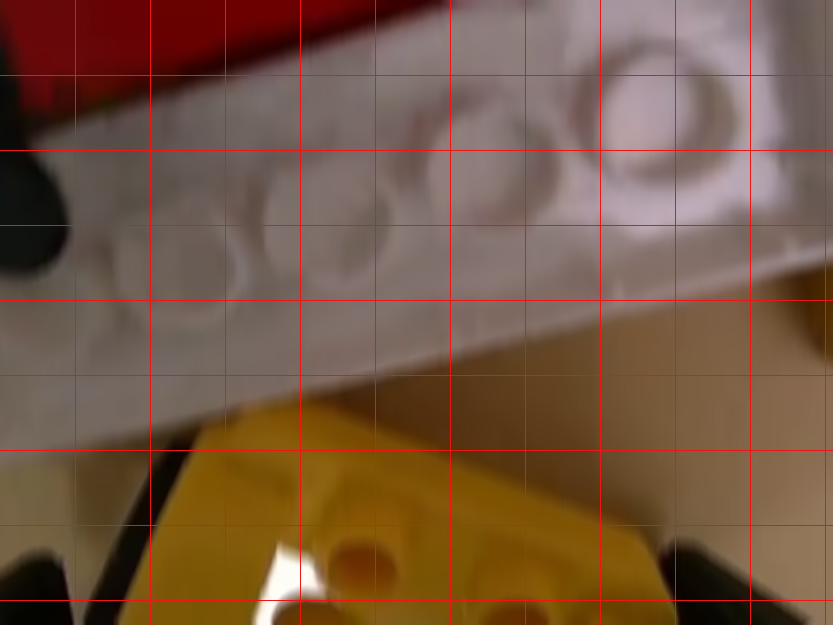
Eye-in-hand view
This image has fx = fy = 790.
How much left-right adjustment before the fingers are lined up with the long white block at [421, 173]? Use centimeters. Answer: Right 0.5 cm.
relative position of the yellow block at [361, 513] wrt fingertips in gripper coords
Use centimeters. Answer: Left 0.0 cm, then up 2.0 cm, then back 0.9 cm.
